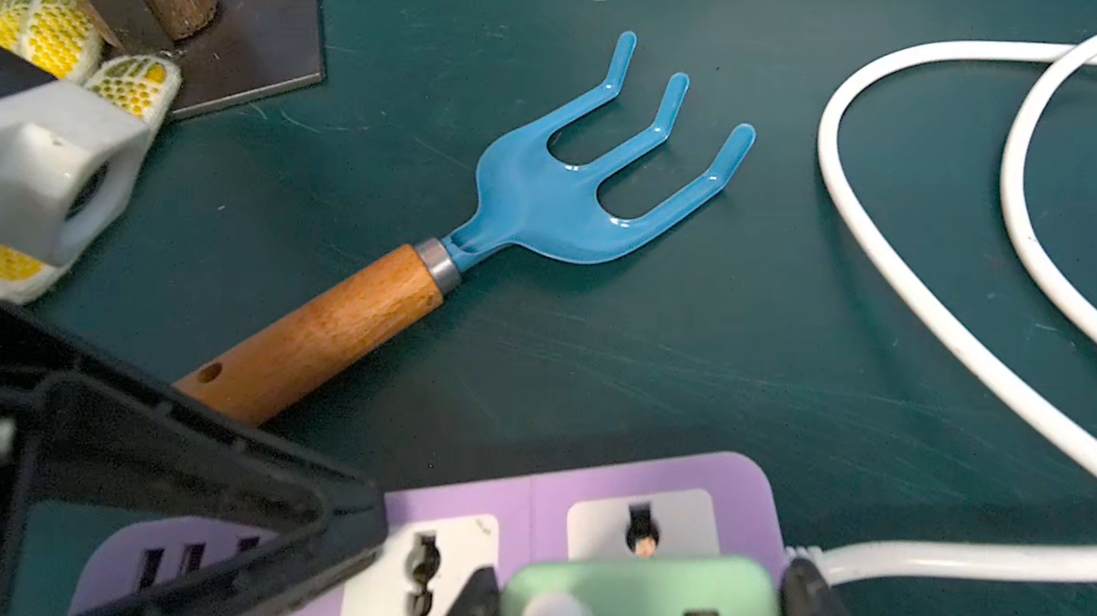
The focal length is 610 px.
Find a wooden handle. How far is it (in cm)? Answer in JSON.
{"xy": [274, 368], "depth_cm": 18.0}
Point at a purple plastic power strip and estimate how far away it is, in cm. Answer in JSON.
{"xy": [528, 504], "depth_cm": 13.7}
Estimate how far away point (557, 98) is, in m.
0.27
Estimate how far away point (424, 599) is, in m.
0.14
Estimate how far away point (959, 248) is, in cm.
21.4
